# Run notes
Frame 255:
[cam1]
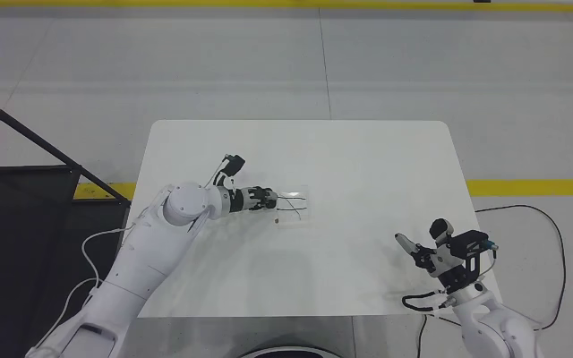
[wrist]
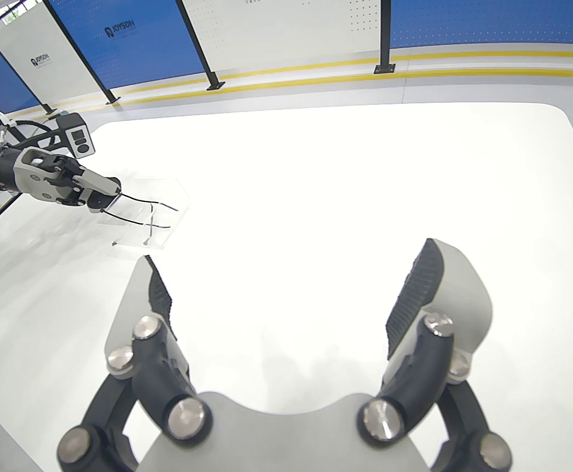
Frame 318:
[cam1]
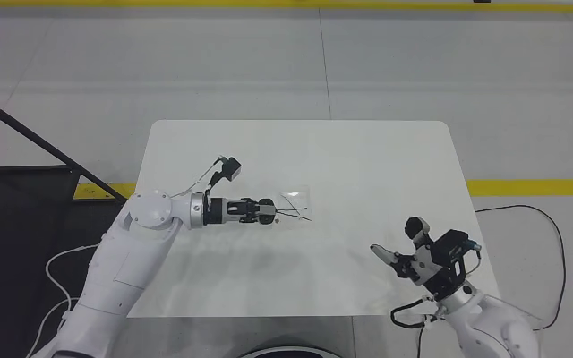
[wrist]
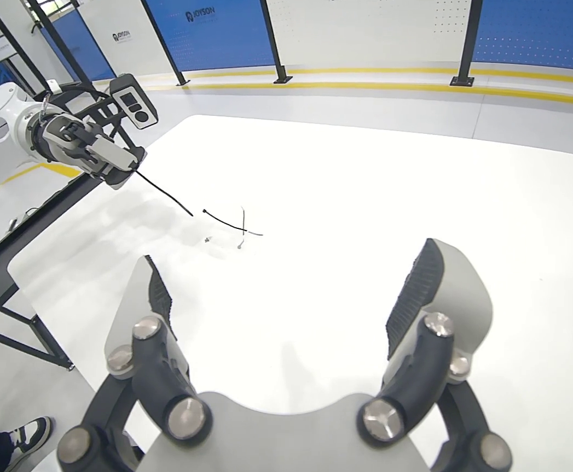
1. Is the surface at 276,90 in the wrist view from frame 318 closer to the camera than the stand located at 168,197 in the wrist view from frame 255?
No
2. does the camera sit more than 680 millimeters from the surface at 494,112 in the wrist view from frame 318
Yes
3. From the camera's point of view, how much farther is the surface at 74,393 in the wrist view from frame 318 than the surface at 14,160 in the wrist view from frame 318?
About 541 millimeters
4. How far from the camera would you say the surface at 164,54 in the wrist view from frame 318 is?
About 2690 millimeters
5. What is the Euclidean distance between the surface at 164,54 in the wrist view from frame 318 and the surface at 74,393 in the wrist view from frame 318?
About 3082 millimeters
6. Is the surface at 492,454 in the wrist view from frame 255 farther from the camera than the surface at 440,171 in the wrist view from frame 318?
No
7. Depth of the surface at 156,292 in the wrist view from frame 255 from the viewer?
About 96 millimeters
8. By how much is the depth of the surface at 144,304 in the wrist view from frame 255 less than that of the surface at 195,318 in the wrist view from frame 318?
246 millimeters
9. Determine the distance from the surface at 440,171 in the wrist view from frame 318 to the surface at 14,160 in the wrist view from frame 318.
About 594 millimeters
